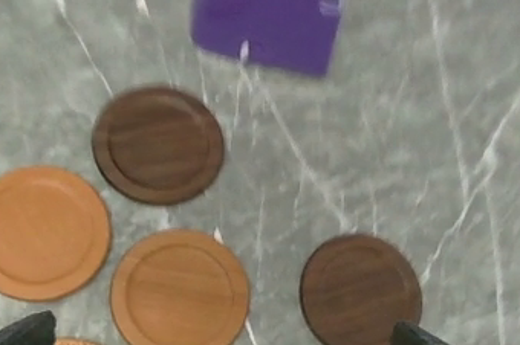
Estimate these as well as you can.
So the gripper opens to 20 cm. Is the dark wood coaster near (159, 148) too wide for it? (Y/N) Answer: N
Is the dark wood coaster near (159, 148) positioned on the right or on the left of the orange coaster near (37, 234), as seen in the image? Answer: right
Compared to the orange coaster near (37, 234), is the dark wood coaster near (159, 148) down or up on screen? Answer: up
